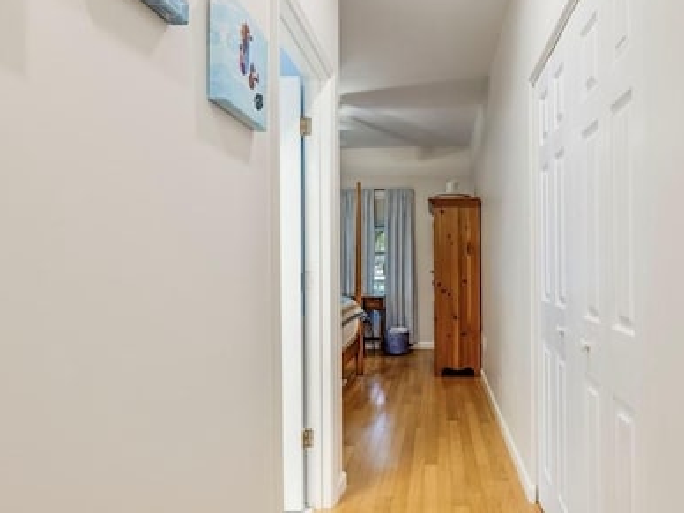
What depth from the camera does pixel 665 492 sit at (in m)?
0.93

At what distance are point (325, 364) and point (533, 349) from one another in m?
0.97

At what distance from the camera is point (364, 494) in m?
2.42

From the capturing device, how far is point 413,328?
693cm

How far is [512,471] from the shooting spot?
8.48ft

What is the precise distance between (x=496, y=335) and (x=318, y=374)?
2.03 m

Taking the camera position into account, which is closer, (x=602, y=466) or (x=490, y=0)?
(x=602, y=466)

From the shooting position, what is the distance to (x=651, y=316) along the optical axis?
0.98m

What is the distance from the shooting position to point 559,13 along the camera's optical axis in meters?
1.68

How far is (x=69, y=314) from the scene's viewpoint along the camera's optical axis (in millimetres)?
718

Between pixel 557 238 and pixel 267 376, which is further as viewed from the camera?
pixel 557 238

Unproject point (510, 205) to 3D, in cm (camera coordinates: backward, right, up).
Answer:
(-288, 100, 30)

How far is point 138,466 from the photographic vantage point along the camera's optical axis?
849 millimetres

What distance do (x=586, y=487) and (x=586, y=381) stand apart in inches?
13.0

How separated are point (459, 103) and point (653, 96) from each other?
3.99 meters

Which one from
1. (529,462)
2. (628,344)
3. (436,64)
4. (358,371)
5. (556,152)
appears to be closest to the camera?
(628,344)

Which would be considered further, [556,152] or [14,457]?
[556,152]

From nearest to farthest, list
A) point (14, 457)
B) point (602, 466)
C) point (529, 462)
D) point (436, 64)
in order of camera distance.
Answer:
point (14, 457), point (602, 466), point (529, 462), point (436, 64)

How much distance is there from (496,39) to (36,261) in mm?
3415

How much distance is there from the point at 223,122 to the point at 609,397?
3.92 ft

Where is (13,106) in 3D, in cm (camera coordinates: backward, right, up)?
(-64, -36, 17)

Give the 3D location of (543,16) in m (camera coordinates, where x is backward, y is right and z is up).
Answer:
(-1.94, 0.81, 0.96)

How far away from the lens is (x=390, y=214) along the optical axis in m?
6.99
